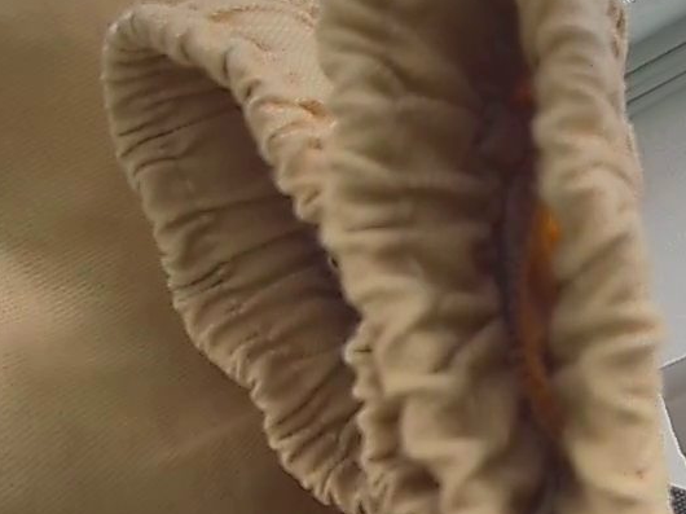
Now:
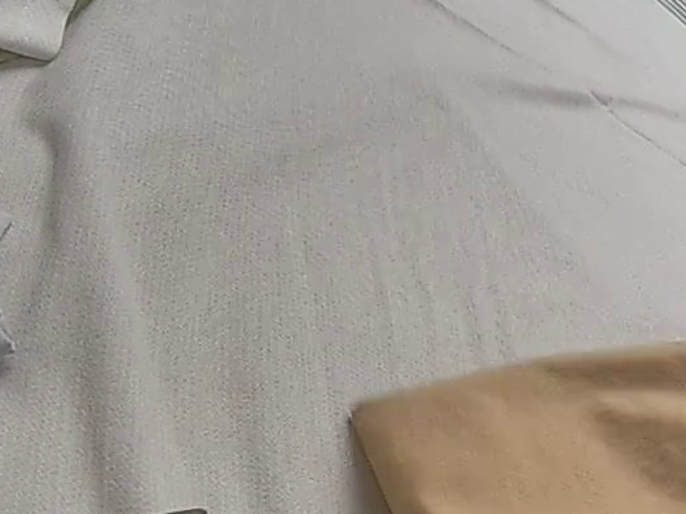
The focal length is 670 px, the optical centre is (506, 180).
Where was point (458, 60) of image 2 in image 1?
out of view
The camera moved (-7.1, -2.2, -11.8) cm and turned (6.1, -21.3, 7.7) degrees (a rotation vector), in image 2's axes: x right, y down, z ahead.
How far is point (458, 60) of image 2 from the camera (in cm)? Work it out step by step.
In image 1: out of view, so can't triangulate
Depth by eye: about 51.9 cm
